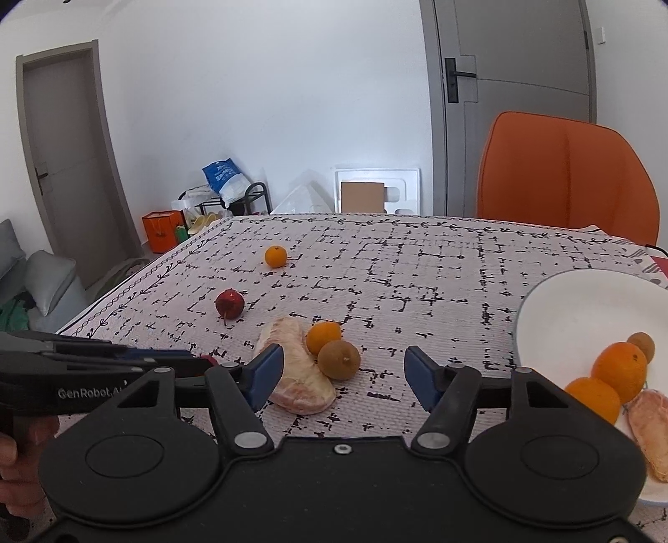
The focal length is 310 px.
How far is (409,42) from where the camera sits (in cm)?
118.8

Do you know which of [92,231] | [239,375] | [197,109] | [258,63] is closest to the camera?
[239,375]

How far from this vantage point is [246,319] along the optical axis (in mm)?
259

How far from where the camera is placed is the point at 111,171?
6.368 ft

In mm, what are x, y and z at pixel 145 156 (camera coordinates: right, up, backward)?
(-1597, 964, -2020)

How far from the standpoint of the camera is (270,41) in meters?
1.361

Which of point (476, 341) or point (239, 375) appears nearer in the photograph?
point (239, 375)

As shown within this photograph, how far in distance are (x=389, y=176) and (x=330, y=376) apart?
152.8cm

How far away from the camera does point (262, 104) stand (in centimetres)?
159.2

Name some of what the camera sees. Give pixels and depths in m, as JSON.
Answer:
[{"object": "orange chair", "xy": [568, 180], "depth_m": 0.537}, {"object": "white plate", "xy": [555, 309], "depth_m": 0.188}]

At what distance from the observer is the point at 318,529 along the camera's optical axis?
3.5 cm

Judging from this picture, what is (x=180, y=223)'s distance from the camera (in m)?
2.058

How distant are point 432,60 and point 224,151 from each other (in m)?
1.381

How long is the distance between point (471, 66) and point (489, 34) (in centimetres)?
21.4

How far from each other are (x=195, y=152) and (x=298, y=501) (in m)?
2.305

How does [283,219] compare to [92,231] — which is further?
[92,231]

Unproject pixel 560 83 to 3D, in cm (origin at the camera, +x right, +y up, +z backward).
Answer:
(105.5, 93.6, -101.4)

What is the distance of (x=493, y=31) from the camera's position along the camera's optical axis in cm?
100.5
